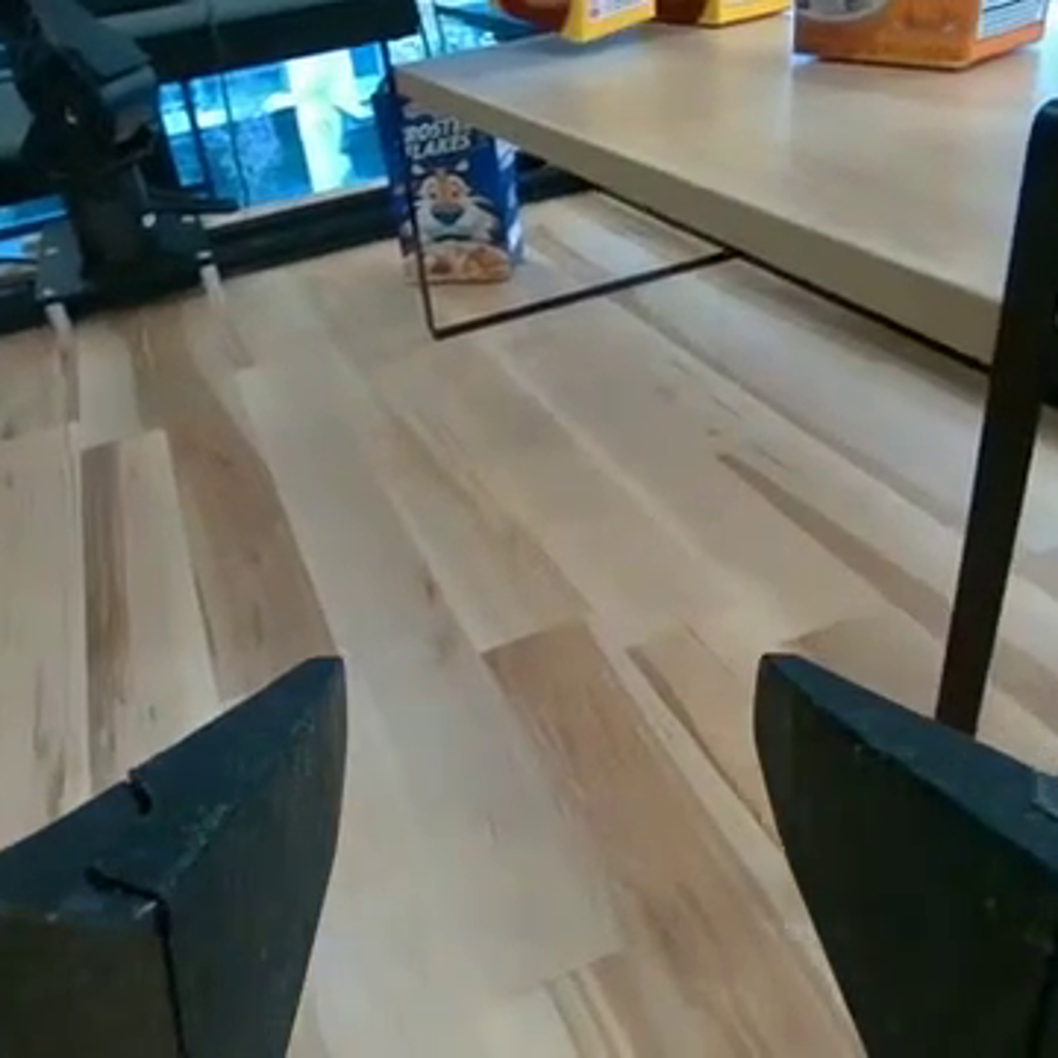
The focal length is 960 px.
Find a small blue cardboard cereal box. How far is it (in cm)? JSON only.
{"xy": [459, 192], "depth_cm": 59.6}
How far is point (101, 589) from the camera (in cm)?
39.2
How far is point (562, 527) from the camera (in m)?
0.384
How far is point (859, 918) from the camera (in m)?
0.083
